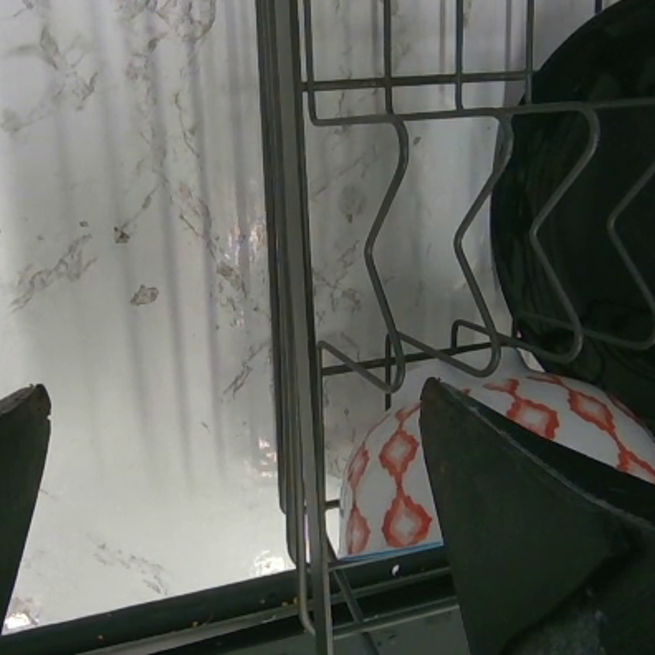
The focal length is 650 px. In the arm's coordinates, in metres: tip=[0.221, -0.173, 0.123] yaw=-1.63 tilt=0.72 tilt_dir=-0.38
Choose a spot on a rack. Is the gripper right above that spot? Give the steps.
Rack: at (308, 359)
Spot straight below the gripper: (160, 313)
Error right in the image: about 0.017 m
Error up in the image: about 0.009 m (measured in the arm's xy plane; from this camera angle, the point appears below the landing spot)
Image right, in the arm's axes = (cos(yaw), sin(yaw)) = (cos(-1.63), sin(-1.63)) = (-0.059, -0.998)
Image up, in the arm's axes = (-sin(yaw), cos(yaw)) = (0.998, -0.059)
Move = error right * image right + error up * image up = 0.017 * (-0.059, -0.998) + 0.009 * (0.998, -0.059) = (0.008, -0.017) m
Goal = tip + move = (0.221, -0.173) + (0.008, -0.017) = (0.229, -0.190) m
Distance to move = sqrt(0.008^2 + (-0.017)^2) = 0.019 m
Lined up (within 0.02 m)? 0.019 < 0.02, so yes
